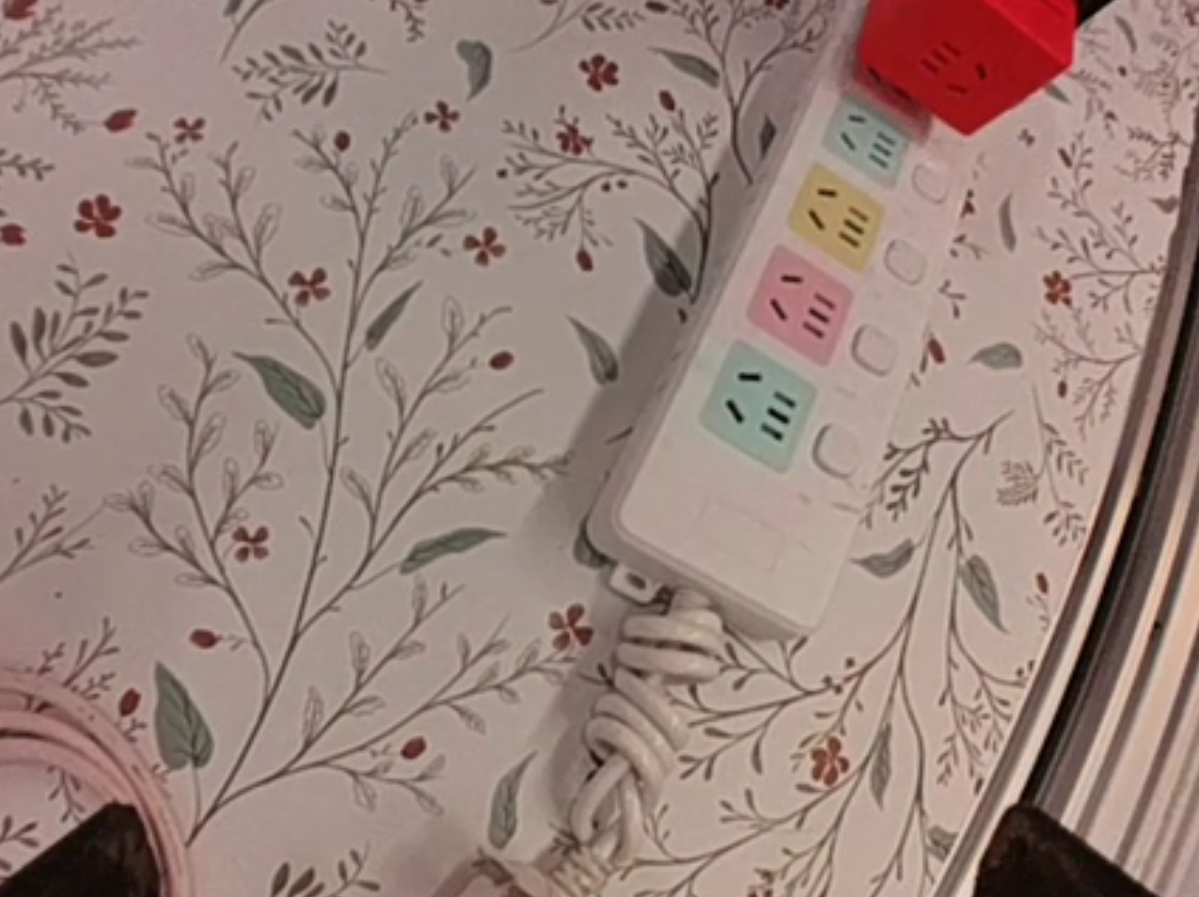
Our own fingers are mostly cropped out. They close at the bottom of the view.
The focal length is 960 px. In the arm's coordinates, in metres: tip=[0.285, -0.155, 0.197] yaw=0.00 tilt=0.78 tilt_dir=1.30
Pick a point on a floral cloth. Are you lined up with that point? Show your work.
Floral cloth: at (241, 125)
Going straight down, the gripper lands at: (402, 751)
Error right in the image: about -0.069 m
Error up in the image: about 0.208 m
Image right, in the arm's axes = (cos(yaw), sin(yaw)) = (cos(0.00), sin(0.00)) = (1.000, 0.000)
Image up, in the arm's axes = (-sin(yaw), cos(yaw)) = (0.000, 1.000)
Move = error right * image right + error up * image up = -0.069 * (1.000, 0.000) + 0.208 * (0.000, 1.000) = (-0.069, 0.208) m
Target = tip + move = (0.285, -0.155) + (-0.069, 0.208) = (0.216, 0.053) m
Length of the move = sqrt((-0.069)^2 + 0.208^2) = 0.219 m
Lined up (within 0.02 m)? 0.219 >= 0.02, so no
